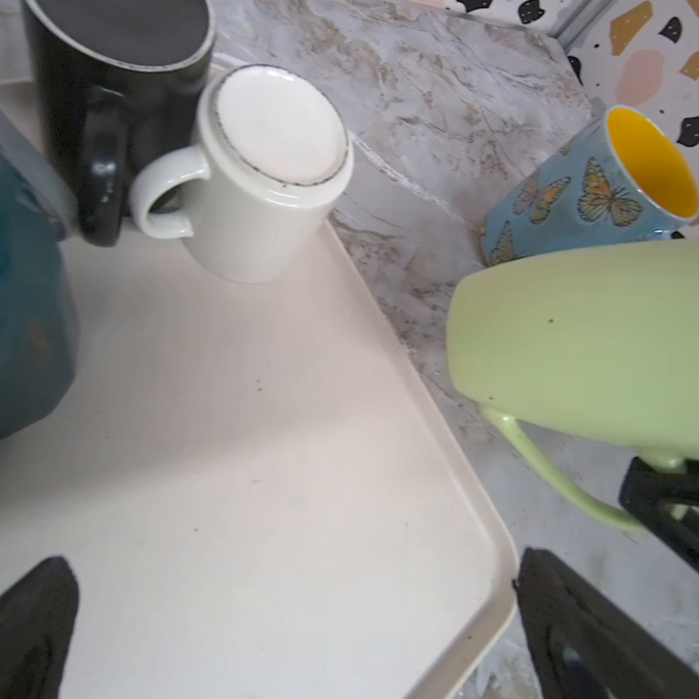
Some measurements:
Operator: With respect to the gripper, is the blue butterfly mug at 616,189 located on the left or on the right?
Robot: right
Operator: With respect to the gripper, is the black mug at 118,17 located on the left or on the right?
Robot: left
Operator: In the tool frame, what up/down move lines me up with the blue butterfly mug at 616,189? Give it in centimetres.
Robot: 3.4 up
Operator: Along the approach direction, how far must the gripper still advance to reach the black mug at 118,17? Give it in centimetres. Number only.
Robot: 15.1
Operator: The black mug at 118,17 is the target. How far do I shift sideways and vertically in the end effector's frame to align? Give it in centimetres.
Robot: 7.3 left, 11.0 up
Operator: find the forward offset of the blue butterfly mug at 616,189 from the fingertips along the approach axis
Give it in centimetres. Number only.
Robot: 21.3
